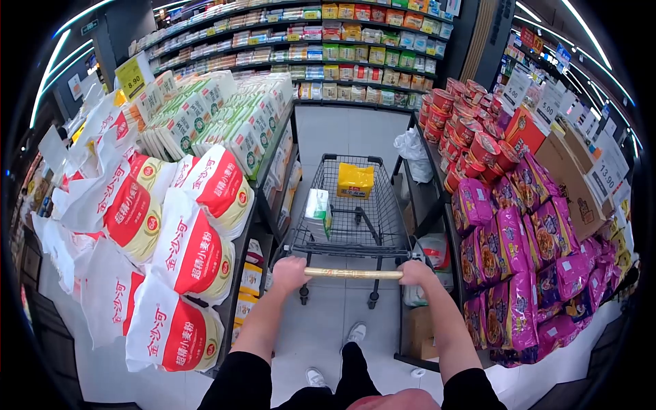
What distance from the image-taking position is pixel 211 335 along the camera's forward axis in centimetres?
45.9

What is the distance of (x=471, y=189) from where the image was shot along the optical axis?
28.29 inches

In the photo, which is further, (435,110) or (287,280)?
(435,110)

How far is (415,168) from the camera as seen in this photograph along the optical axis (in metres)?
1.374

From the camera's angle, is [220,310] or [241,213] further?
[241,213]

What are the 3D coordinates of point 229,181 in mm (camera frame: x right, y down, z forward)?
(-331, -82, 652)

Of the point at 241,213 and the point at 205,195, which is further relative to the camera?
the point at 241,213

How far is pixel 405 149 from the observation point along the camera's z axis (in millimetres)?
1314

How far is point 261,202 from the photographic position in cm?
96.9

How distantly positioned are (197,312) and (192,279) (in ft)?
0.345

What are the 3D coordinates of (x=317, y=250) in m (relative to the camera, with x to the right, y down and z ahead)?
(-0.047, 0.199, 0.923)

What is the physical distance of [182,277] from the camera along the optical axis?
16.96 inches

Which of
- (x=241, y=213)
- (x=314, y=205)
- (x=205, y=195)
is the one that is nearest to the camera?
(x=205, y=195)

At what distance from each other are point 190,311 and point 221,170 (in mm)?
465

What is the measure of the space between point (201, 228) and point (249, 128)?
47.8 cm

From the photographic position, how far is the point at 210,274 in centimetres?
50.6

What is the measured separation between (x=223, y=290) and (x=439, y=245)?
41.21 inches

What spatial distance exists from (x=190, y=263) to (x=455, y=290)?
3.053 feet

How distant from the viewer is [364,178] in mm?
1199

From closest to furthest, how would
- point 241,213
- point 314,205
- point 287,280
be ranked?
point 287,280 < point 241,213 < point 314,205

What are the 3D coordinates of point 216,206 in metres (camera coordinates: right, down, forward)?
(-0.359, 0.004, 0.608)

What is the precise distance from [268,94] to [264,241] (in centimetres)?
80.4

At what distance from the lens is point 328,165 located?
1297 mm
